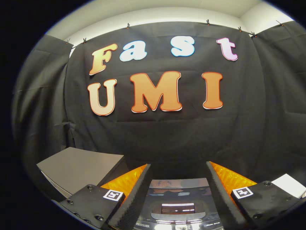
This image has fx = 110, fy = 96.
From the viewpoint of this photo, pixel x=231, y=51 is 67.9 cm away.
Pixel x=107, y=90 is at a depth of 87.0 cm.
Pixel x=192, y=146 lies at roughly 78.9 cm from the camera.
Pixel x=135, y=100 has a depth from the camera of 83.9 cm.
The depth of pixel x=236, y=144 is 72.9 cm.
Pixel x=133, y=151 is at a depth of 87.1 cm.
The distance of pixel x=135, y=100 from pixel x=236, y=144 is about 90.9 cm.
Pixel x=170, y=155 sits 82.0 cm from the camera.
